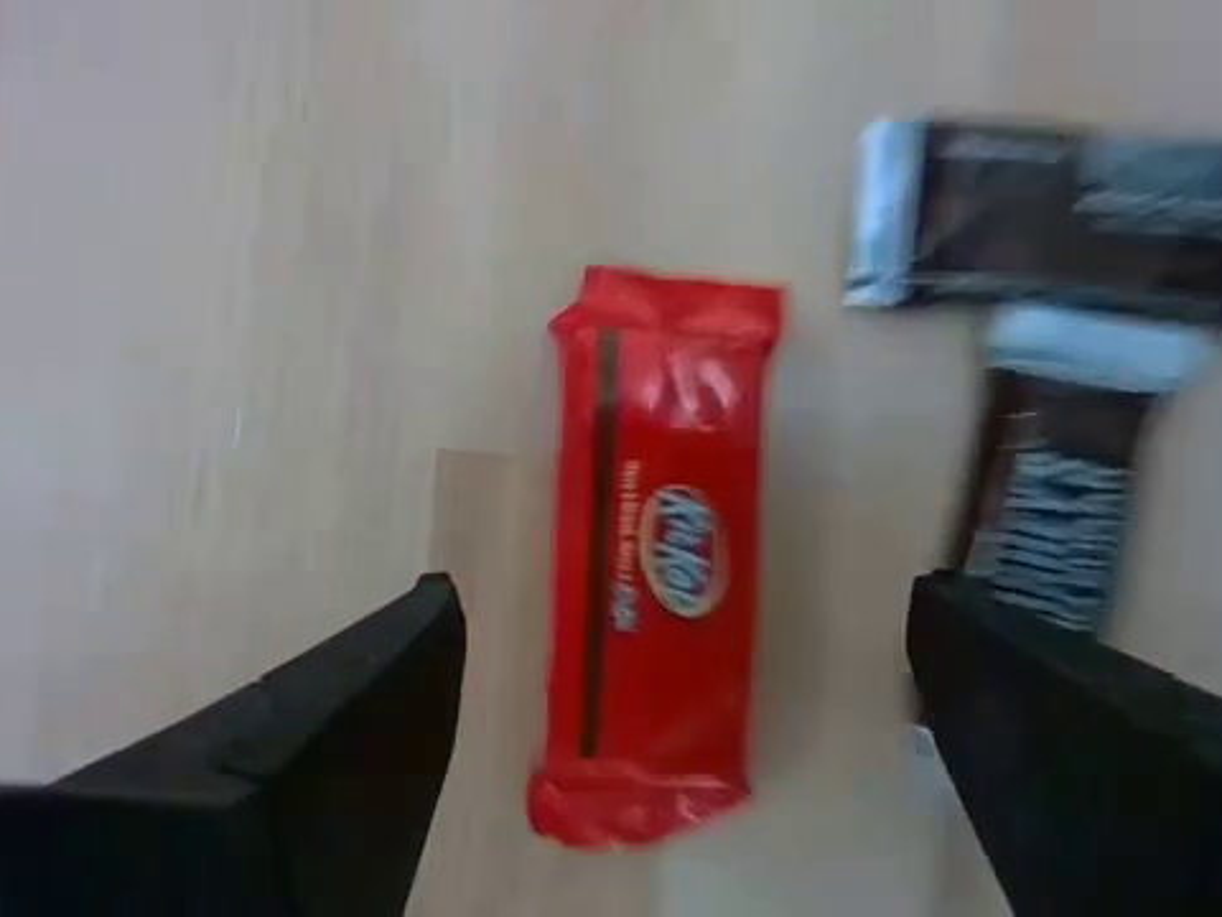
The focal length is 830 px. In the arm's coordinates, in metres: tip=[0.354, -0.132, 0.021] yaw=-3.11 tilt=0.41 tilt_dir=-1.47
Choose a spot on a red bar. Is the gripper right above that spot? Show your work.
Red bar: at (655, 587)
Where the gripper would land: (684, 595)
Offset right in the picture ≈ -0.005 m
Offset up in the picture ≈ 0.001 m
Picture right, in the arm's axes = (cos(yaw), sin(yaw)) = (cos(-3.11), sin(-3.11)) = (-1.000, -0.032)
Picture up, in the arm's axes = (-sin(yaw), cos(yaw)) = (0.032, -1.000)
Move = offset right × picture right + offset up × picture up = -0.005 × (-1.000, -0.032) + 0.001 × (0.032, -1.000) = (0.005, -0.001) m
Goal = tip + move = (0.354, -0.132) + (0.005, -0.001) = (0.359, -0.133) m
Length of the move = √(0.005² + (-0.001)²) = 0.005 m
Lined up (within 0.02 m)? 0.005 < 0.02, so yes
